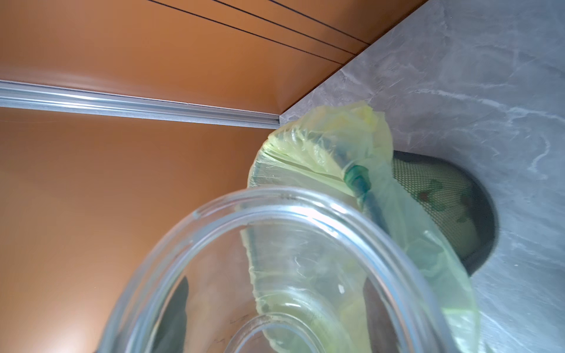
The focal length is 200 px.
(1) What distance separates the jar near (275, 275) from the camera?
A) 0.186m
B) 0.108m
Solution: B
(2) depth of the surface at (152, 192)
A) 1.015m
B) 0.576m
Solution: B
(3) Find the distance between the surface at (215, 23) and the camera.
A) 0.358m
B) 0.187m
Solution: A
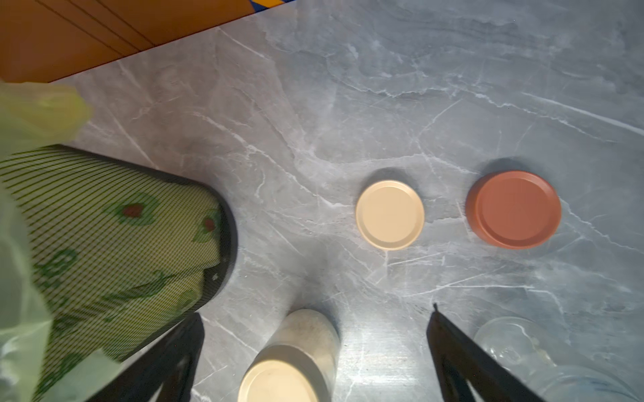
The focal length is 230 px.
(4) What distance separates the bin near (105, 244) from the camera?
A) 0.171m
B) 0.121m
Solution: A
(5) depth of the surface at (382, 160)
A) 0.299m
B) 0.539m
Solution: A
(6) Find the distance between the surface at (304, 55) and the camera.
A) 0.332m
B) 0.478m
Solution: A
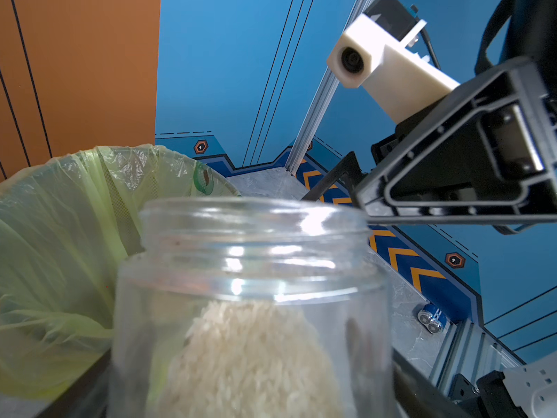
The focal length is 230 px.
(7) What distance separates the surface at (362, 142) from the camera?
A) 0.356m
B) 0.544m
C) 0.834m
D) 0.232m
Solution: C
(8) depth of the surface at (84, 384)
A) 0.268m
B) 0.058m
C) 0.124m
D) 0.027m
Solution: B
(9) Find the distance between the surface at (444, 288) and the camera.
A) 0.773m
B) 1.390m
Solution: A
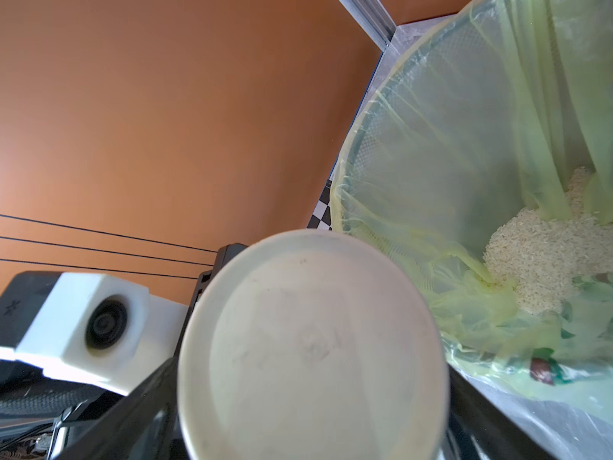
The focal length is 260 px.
(10) What distance separates the thin crinkled green bag near (441, 138) from the camera?
A) 0.167m
B) 0.106m
C) 0.264m
Solution: C
(11) depth of the surface at (402, 167)
A) 0.437m
B) 0.272m
Solution: B
(12) Find the distance between the surface at (348, 43) and the camera.
A) 1.088m
B) 0.609m
Solution: B
